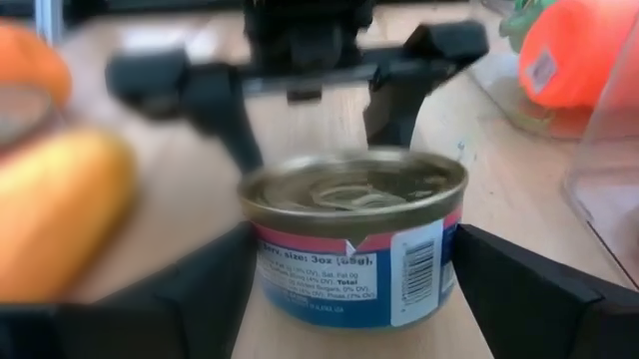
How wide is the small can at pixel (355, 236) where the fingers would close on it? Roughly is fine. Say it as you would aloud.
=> Six centimetres
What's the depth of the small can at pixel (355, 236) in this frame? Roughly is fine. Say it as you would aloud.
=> Nine centimetres
